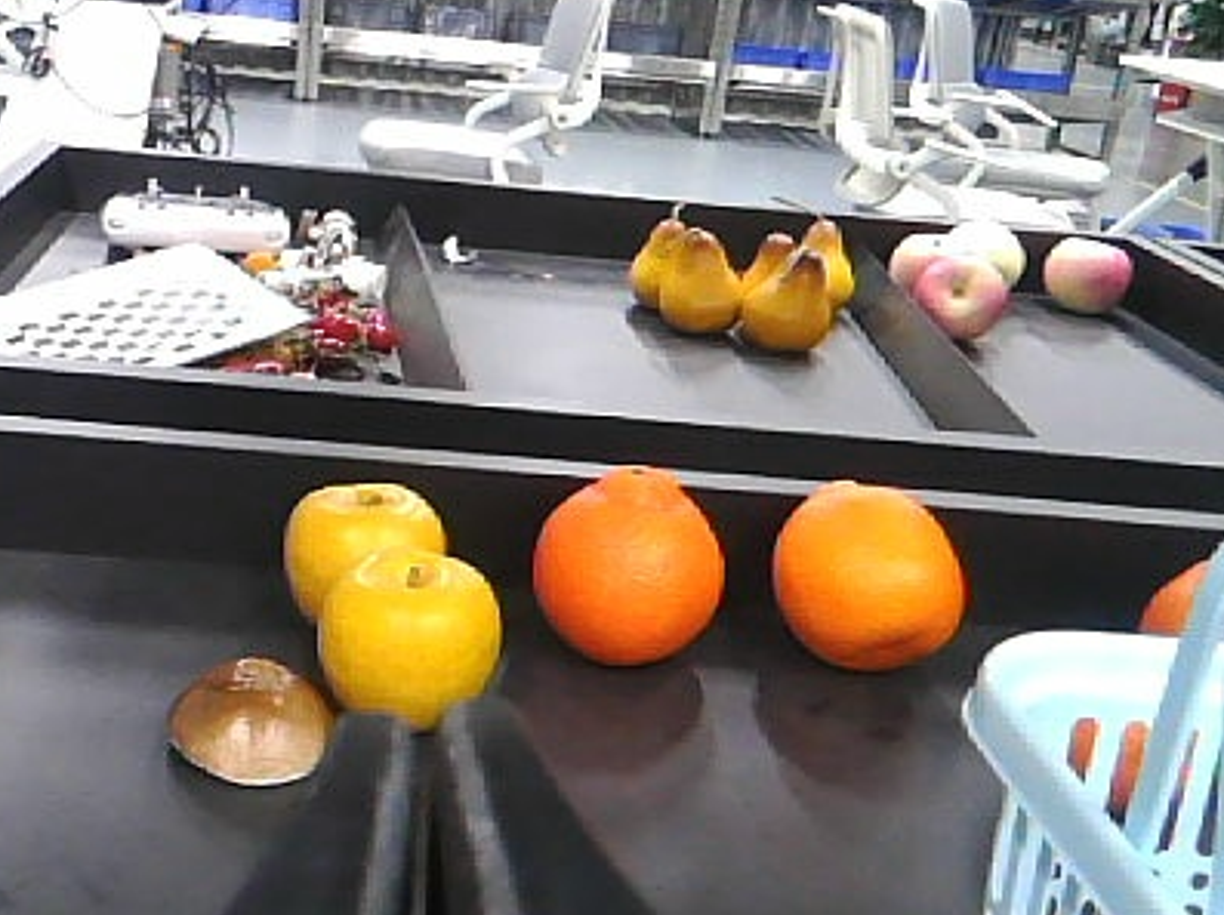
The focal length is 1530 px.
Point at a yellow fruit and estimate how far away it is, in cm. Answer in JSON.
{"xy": [408, 633], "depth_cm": 64.4}
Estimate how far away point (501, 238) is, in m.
1.537
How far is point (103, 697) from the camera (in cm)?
66.8
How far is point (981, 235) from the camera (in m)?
1.512
